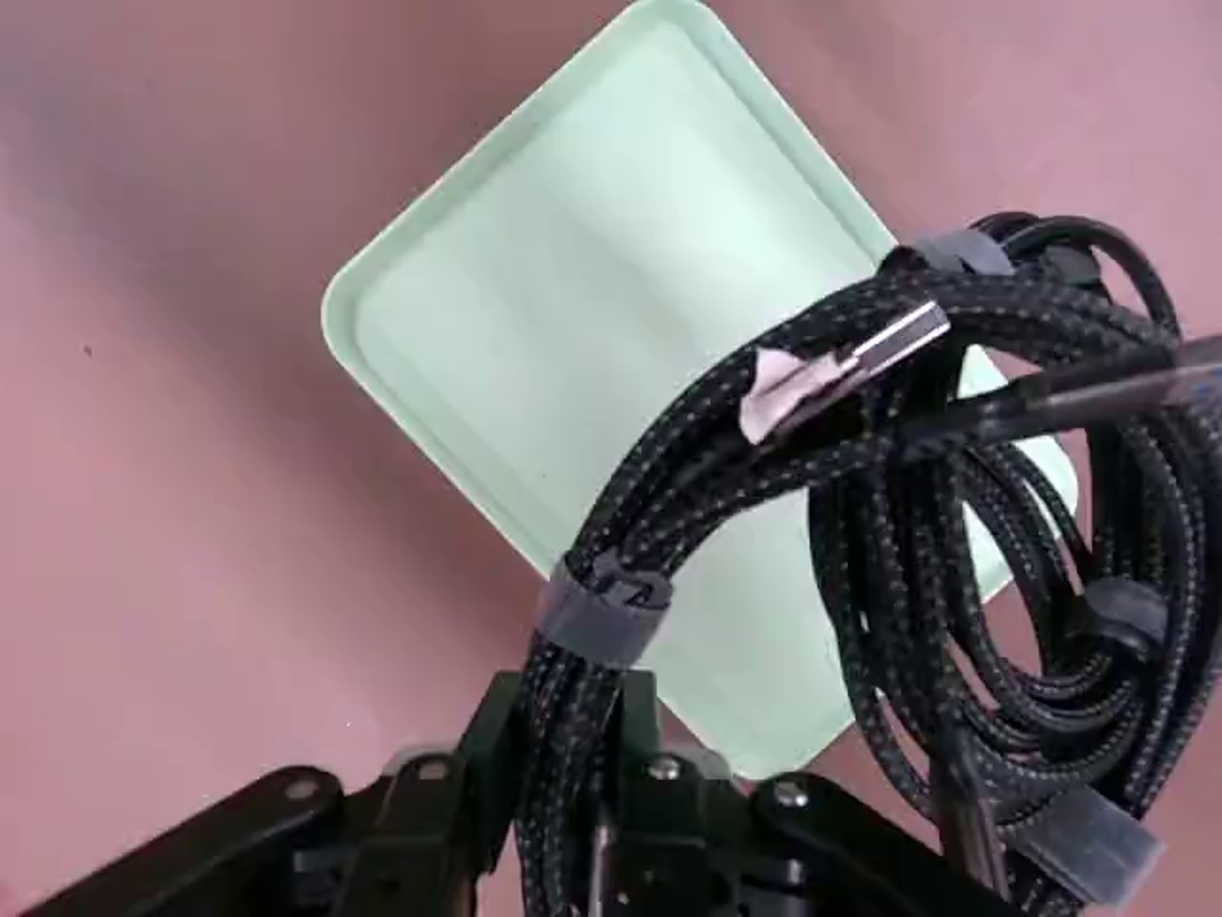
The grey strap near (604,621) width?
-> 0.020 m.
